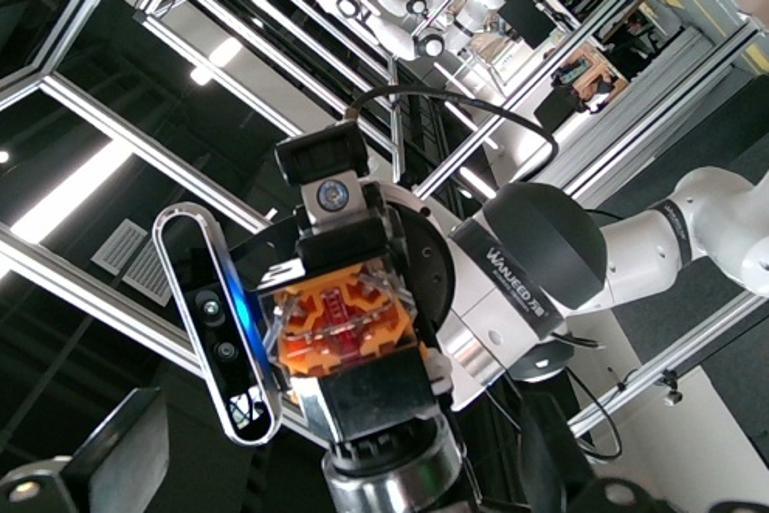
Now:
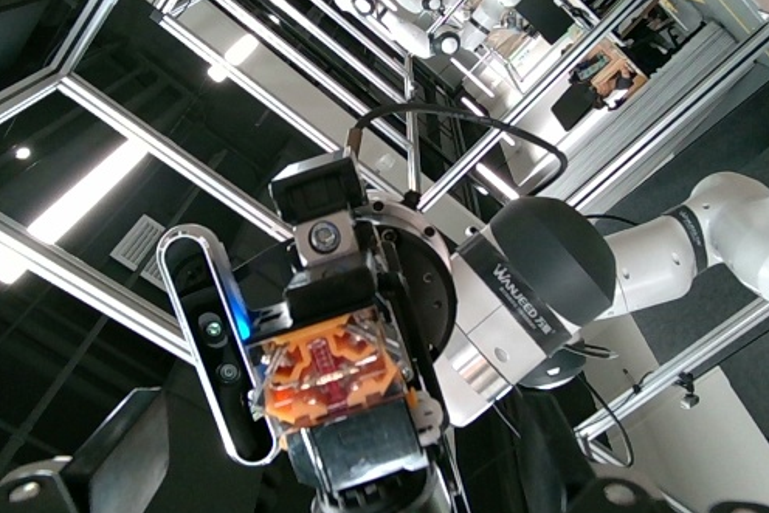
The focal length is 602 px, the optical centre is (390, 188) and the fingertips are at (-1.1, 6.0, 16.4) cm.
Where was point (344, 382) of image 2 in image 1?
[357, 332]
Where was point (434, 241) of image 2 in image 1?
[431, 220]
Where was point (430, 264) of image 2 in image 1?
[429, 238]
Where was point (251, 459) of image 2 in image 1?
[250, 439]
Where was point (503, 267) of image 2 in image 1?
[496, 250]
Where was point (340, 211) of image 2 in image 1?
[347, 171]
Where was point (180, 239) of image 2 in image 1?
[177, 217]
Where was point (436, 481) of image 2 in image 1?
[446, 435]
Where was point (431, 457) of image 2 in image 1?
[443, 408]
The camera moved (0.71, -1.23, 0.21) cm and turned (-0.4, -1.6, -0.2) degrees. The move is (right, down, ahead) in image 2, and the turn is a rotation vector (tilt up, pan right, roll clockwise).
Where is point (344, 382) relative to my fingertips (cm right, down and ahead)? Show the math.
Same point in image 1: (357, 332)
Lens distortion: small
Without the rotation = (357, 332) rotated by (0.4, 1.6, 0.2) degrees = (373, 327)
Parallax in y = 327 - 382 = -55 px
Pixels from centre = 327 - 188 = 139 px
Depth = (focal length * move down - pixels from centre * move ahead) / parallax = (602 * (-1.23) - 139 * 0.21) / (-55) = (-740.46 - 29.19) / (-55) = -769.65 / (-55) = 14.0 cm
Right of the camera = (x - centre x) * depth / focal length = (344 - 390) * 14.0 / 602 = -1.1 cm
Down from the camera = (y - centre y) * depth / focal length = (382 - 188) * 14.0 / 602 = 4.5 cm
From the fingertips = (right, down, depth) - fingertips = (-1.1, 4.5, 14.0) - (-1.1, 6.0, 16.4) = (0.0, -1.5, -2.4) cm
Between the fingers? maybe
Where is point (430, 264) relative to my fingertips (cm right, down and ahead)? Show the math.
Same point in image 1: (429, 238)
Lens distortion: small
Without the rotation = (429, 238) rotated by (0.4, 1.6, 0.2) degrees = (446, 234)
Parallax in y = 234 - 264 = -30 px
Pixels from centre = 234 - 188 = 46 px
Depth = (focal length * move down - pixels from centre * move ahead) / parallax = (602 * (-1.23) - 46 * 0.21) / (-30) = (-740.46 - 9.66) / (-30) = -750.12 / (-30) = 25.0 cm
Right of the camera = (x - centre x) * depth / focal length = (430 - 390) * 25.0 / 602 = 1.7 cm
Down from the camera = (y - centre y) * depth / focal length = (264 - 188) * 25.0 / 602 = 3.2 cm
From the fingertips = (right, down, depth) - fingertips = (1.7, 3.2, 25.0) - (-1.1, 6.0, 16.4) = (2.8, -2.8, 8.6) cm
Between the fingers? no
